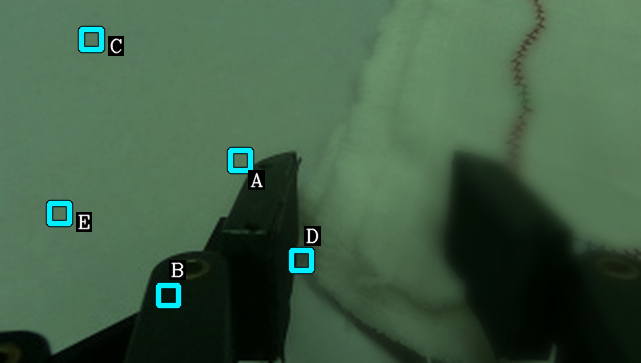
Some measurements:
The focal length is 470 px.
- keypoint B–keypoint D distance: 4.3 cm.
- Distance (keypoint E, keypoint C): 6.6 cm.
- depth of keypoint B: 6.3 cm.
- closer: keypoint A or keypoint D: Keypoint D.
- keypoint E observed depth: 12.9 cm.
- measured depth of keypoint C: 16.0 cm.
